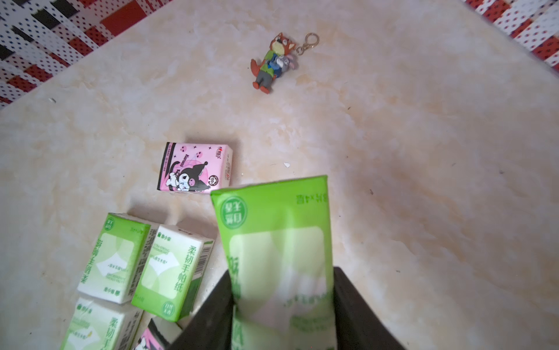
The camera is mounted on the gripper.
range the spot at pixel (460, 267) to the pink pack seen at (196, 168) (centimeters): 29
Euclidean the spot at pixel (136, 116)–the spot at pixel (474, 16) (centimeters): 48
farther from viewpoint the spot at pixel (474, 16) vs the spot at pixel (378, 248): spot at pixel (474, 16)
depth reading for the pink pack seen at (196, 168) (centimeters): 22
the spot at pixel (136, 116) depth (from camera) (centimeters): 27
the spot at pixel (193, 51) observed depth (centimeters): 29
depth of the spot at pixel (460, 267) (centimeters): 20
